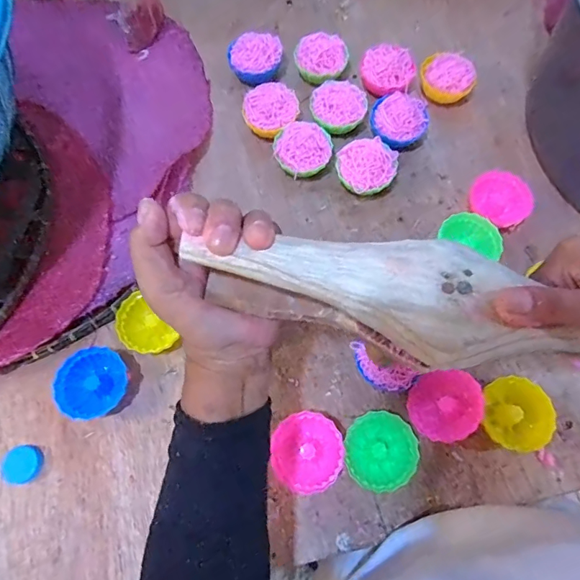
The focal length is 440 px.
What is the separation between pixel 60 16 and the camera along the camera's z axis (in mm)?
552

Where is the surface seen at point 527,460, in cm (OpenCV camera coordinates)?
(20.7, 14.8, 37.7)

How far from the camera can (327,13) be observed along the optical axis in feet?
1.819

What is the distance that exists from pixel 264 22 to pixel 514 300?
499 millimetres

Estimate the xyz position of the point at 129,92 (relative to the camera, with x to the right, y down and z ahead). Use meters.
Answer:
(-0.179, -0.222, 0.500)

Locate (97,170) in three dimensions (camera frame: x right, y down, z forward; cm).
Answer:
(-20.0, -12.4, 46.4)

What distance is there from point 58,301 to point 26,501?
172mm

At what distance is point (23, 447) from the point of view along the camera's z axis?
38.3cm

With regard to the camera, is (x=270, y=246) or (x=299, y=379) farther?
(x=299, y=379)

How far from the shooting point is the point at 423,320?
225 mm

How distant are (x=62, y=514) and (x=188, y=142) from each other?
374mm

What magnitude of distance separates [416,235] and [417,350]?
0.247 metres

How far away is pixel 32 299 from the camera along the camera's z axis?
0.407 meters

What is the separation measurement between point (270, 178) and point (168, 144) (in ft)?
0.377

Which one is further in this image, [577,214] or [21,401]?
[577,214]

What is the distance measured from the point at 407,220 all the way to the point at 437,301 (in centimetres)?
24.7

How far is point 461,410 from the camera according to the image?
366 mm

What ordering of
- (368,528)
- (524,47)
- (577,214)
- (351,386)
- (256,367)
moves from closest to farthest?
(256,367) < (368,528) < (351,386) < (577,214) < (524,47)

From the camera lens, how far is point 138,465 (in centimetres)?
38.2

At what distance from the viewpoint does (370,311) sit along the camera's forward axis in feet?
0.748

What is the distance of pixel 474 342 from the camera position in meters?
0.226

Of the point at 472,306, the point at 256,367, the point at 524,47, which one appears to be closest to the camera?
the point at 472,306
